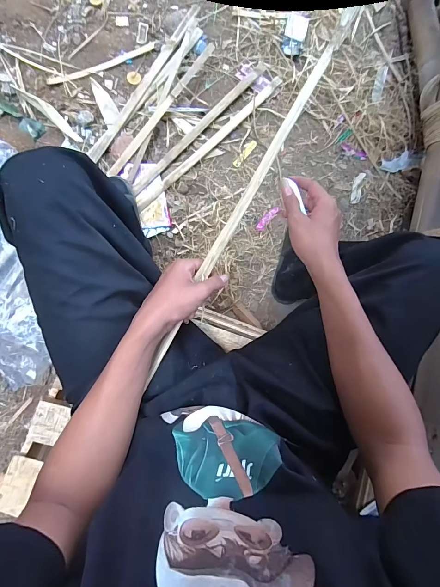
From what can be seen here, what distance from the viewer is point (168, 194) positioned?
0.828 meters

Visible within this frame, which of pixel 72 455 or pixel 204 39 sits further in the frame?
pixel 204 39

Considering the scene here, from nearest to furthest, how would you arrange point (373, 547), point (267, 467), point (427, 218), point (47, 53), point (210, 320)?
point (373, 547) → point (267, 467) → point (210, 320) → point (427, 218) → point (47, 53)

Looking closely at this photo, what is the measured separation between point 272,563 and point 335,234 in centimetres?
34.4

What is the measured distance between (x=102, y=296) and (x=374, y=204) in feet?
2.754

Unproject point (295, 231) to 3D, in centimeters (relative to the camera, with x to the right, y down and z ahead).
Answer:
(9.8, -8.0, 39.7)

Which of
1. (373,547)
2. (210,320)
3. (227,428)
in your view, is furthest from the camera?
(210,320)

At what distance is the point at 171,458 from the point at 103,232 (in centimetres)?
26.1

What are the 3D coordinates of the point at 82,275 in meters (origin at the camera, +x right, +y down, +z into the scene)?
(-0.155, -0.020, 0.346)

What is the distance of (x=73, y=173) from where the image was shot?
0.343m

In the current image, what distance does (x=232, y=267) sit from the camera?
848mm

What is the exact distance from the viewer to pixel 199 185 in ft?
2.772

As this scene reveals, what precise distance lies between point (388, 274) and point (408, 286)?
0.102 feet

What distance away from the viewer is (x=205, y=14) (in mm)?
833

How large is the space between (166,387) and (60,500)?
0.506ft

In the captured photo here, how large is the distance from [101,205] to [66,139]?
0.593 meters

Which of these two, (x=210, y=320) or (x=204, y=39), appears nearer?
(x=210, y=320)

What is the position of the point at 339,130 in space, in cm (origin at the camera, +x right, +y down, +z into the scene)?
(34.9, -47.6, 88.8)

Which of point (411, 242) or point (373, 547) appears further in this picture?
point (411, 242)

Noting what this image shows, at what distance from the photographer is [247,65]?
859 mm

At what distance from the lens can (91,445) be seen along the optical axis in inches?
12.71

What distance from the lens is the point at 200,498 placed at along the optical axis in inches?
11.63

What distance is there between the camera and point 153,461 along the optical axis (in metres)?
0.299
